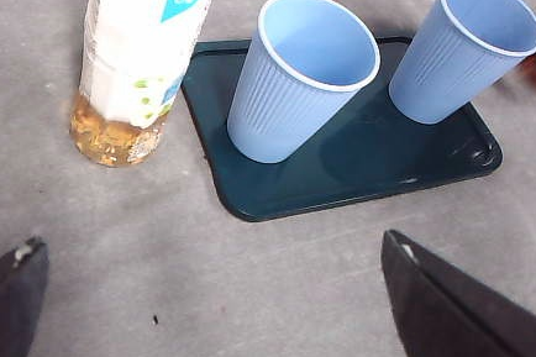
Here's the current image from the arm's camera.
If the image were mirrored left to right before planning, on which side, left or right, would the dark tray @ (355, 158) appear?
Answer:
left
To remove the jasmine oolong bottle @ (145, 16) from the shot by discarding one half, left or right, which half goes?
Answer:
left
